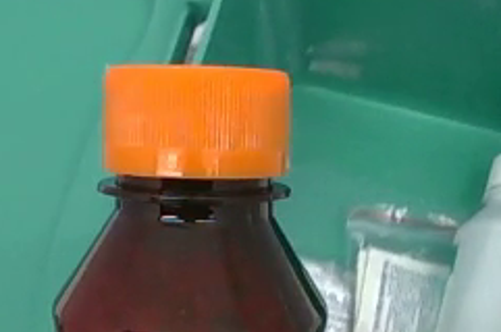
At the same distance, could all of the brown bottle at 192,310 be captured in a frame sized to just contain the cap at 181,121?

no

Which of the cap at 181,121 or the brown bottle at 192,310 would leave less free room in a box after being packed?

the brown bottle

